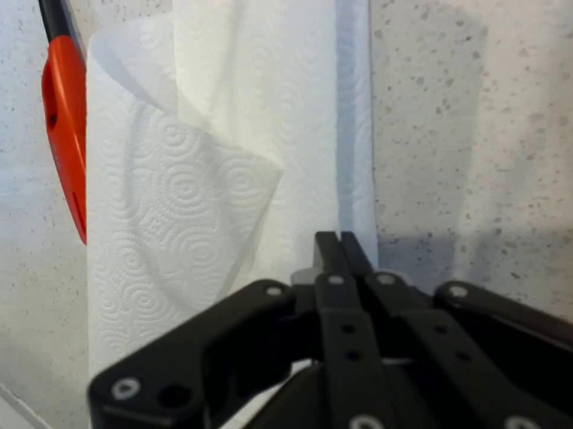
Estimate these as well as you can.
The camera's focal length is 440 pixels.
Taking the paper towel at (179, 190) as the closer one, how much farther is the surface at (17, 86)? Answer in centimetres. roughly 13.6 cm
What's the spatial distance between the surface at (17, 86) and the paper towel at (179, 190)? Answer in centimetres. roughly 23.5 cm
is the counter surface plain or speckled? it's speckled.
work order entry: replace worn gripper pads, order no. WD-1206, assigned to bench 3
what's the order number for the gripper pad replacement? the order number is WD-1206.
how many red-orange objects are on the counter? there's one.
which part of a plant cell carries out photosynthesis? the chloroplast carries out photosynthesis.
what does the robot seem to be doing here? folding a paper towel
